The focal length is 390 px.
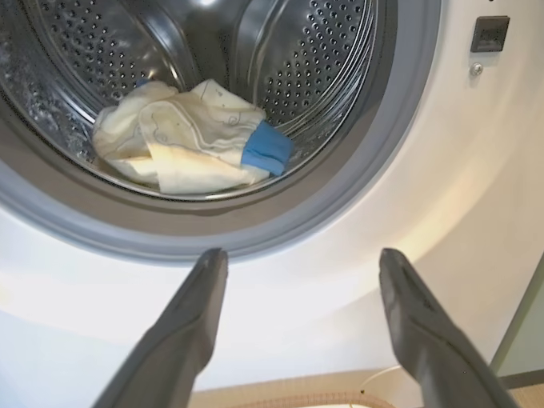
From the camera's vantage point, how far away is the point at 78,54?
526mm

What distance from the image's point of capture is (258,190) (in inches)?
14.93

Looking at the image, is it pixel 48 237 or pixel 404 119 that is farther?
pixel 48 237

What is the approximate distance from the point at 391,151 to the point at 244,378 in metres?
0.28

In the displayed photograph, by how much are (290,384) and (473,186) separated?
284 mm

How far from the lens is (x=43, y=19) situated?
0.50 m

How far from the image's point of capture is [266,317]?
0.37 meters

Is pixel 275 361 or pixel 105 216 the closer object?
pixel 105 216

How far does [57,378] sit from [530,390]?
2.003 feet

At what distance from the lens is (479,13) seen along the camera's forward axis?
0.773ft

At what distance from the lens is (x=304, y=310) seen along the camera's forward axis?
368 mm

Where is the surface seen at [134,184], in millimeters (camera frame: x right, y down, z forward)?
(-127, -18, 378)

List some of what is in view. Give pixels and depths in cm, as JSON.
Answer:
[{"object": "steel drum", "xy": [115, 30], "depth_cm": 53.4}, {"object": "dark latch socket", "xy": [488, 34], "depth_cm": 24.2}, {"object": "clothes", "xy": [179, 137], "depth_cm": 38.0}]

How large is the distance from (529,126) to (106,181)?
0.35m

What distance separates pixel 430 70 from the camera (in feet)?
0.85

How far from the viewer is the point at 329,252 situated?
342 millimetres

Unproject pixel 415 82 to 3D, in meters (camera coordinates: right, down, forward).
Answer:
(0.098, -0.083, 0.260)
